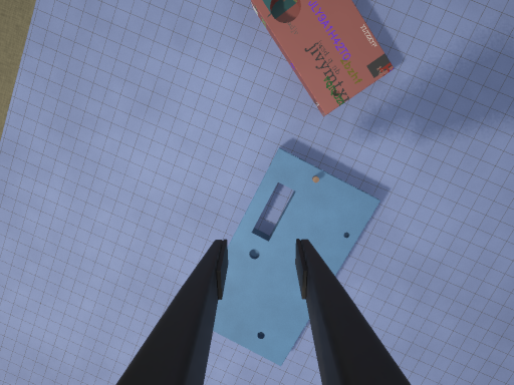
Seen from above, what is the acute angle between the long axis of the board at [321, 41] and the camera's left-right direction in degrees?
approx. 56 deg
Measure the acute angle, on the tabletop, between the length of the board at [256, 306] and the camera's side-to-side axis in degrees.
approx. 63 deg
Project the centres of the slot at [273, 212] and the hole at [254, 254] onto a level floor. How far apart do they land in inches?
approx. 1.5 inches
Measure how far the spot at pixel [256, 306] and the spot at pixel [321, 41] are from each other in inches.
approx. 8.3 inches
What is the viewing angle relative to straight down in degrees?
approx. 10 deg
